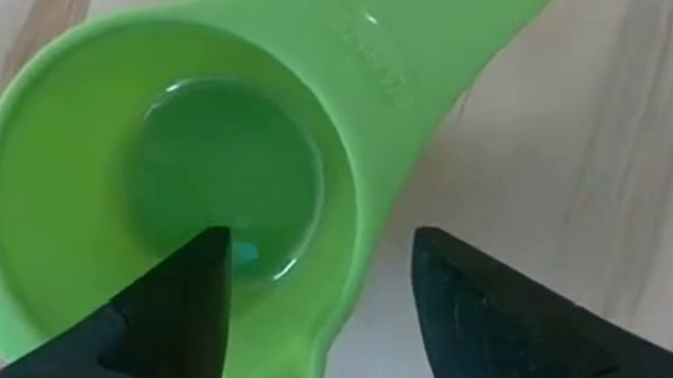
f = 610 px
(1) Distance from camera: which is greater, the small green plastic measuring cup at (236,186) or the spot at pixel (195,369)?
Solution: small green plastic measuring cup at (236,186)
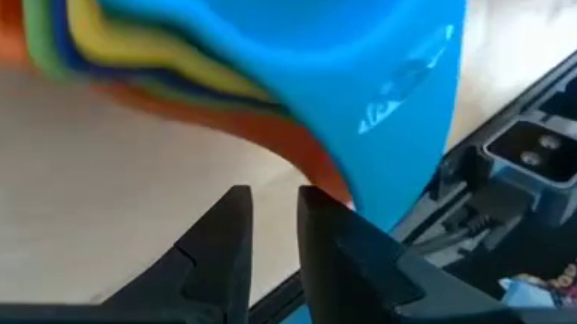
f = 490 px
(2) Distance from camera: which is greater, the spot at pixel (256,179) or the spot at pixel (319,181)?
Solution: spot at pixel (256,179)
